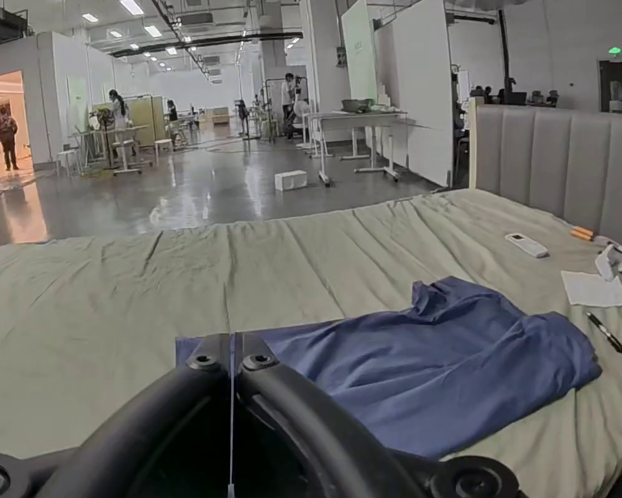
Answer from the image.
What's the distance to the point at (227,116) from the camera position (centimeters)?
731.5 centimeters
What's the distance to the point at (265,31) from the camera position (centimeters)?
690.7 centimeters
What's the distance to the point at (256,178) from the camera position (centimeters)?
423.3 centimeters
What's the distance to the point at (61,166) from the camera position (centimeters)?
549.6 centimeters
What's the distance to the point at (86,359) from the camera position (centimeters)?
52.2 centimeters
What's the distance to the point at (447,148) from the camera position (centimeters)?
296.6 centimeters
